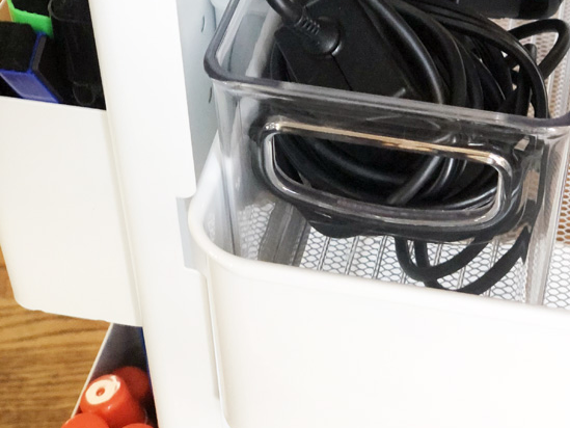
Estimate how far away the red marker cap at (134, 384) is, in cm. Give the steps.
Opposite edges: (119, 367), (149, 401)
Actual size ~ 3.2 cm
Size in the image = sqrt((149 - 119)**2 + (401 - 367)**2) = 45 px
Focal length ~ 1000 px
Distance = focal length * actual size / size in the image = 1000 * 3.2 / 45 = 71.1 cm
